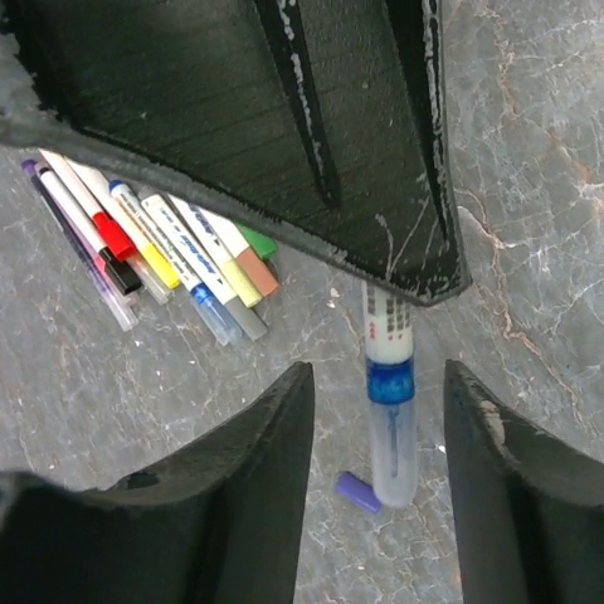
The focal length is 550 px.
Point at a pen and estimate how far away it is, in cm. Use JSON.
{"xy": [115, 302], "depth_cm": 37.8}
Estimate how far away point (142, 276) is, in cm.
36.3
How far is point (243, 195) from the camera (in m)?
0.091
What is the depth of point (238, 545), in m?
0.067
